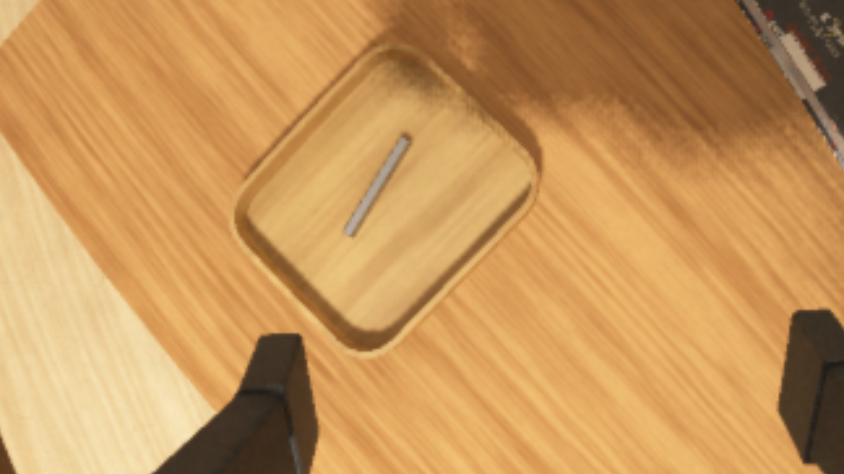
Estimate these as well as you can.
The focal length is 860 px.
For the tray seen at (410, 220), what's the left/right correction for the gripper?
3.7 cm to the left
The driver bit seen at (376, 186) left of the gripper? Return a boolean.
true
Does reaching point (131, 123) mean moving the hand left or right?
left
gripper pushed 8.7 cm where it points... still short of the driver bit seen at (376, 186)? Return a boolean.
true
